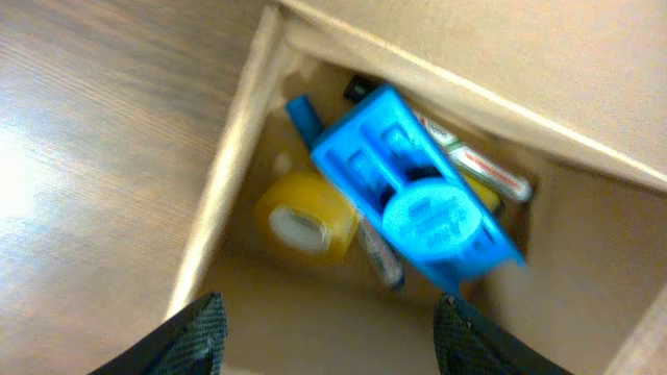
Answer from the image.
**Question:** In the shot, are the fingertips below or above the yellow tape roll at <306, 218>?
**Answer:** below

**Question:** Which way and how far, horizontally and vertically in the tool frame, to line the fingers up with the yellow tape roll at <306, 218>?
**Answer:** left: 0.014 m / down: 0.024 m

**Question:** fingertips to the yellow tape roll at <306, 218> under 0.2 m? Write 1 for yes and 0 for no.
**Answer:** 1

